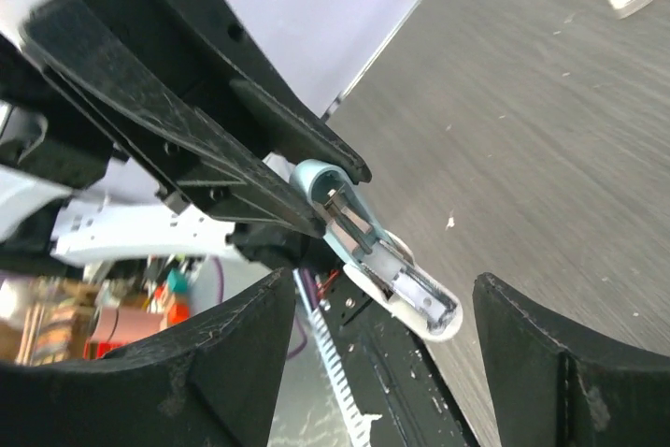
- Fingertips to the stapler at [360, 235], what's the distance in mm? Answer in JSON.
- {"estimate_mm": 40}
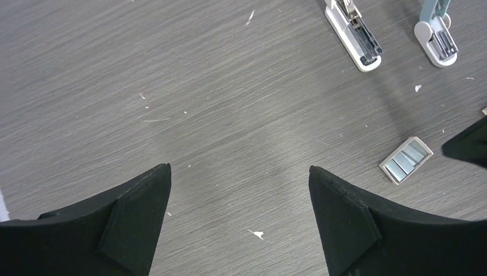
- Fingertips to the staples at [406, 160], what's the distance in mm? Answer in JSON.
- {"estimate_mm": 257}
